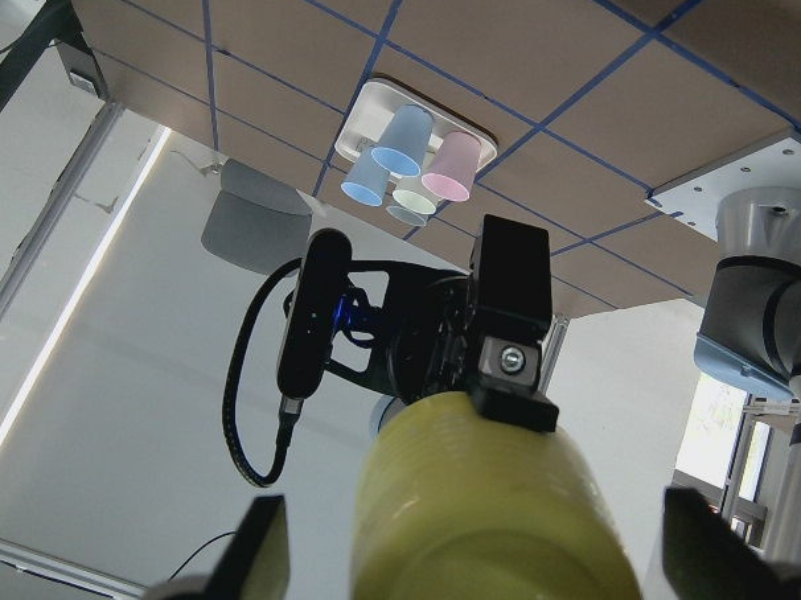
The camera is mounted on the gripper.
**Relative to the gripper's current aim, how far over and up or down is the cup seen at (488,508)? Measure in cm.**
0.4 centimetres to the right, 0.0 centimetres down

